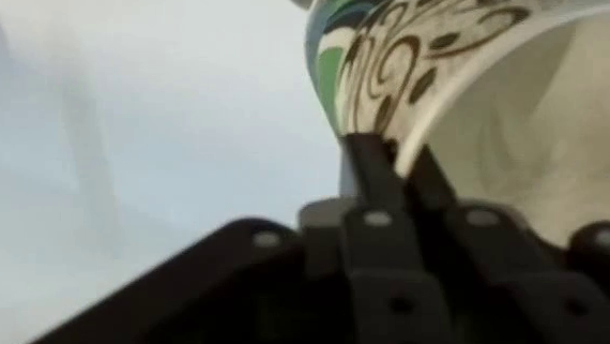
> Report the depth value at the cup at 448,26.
166 mm
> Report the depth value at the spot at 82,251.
711 mm
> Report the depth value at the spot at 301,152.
697 mm
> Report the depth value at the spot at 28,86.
522 mm
